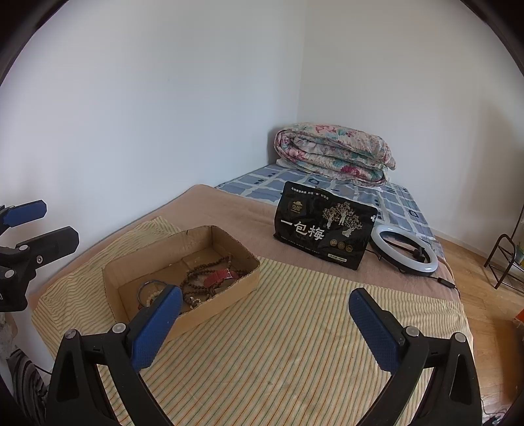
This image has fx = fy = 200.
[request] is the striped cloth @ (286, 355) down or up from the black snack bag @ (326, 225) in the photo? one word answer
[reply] Down
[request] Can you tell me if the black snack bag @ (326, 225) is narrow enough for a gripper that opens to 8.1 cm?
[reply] Nope
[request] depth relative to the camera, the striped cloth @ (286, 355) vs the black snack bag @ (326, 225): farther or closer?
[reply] Closer
